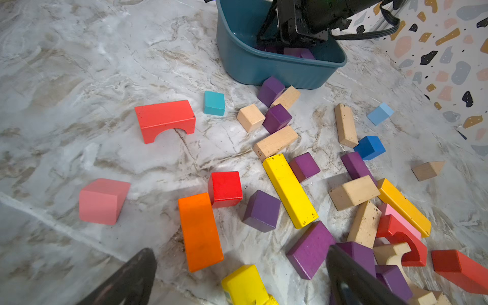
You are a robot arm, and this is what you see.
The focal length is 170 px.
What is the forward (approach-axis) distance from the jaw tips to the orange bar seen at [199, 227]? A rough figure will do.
Approximately 5 centimeters.
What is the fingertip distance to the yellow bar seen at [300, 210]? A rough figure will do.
Roughly 13 centimeters.
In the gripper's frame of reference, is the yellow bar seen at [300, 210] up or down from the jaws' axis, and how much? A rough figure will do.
It's 6 centimeters down.
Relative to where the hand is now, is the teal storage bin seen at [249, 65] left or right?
The answer is right.
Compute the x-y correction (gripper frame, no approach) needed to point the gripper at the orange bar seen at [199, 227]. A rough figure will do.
You'd move 4 centimeters left and 3 centimeters down.
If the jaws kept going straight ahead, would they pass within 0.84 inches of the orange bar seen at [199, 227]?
Nope.
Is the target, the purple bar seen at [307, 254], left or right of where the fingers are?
My answer: right.
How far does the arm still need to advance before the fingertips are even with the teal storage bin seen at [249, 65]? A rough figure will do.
That'd be 22 centimeters.
